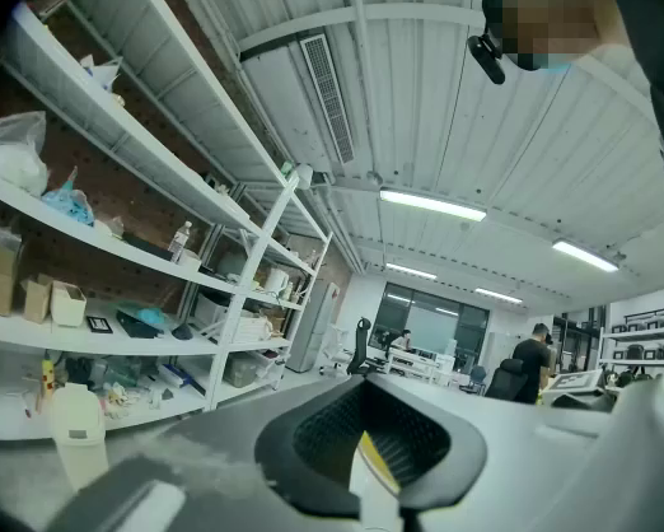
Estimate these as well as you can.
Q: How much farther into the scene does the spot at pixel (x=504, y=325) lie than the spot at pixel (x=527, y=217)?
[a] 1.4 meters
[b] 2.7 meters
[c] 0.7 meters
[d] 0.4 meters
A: b
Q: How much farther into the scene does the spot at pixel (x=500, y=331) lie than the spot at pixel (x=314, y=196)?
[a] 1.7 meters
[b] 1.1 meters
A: a
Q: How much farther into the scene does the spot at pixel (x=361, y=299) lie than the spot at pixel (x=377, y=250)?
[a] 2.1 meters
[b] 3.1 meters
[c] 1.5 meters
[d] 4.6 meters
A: c
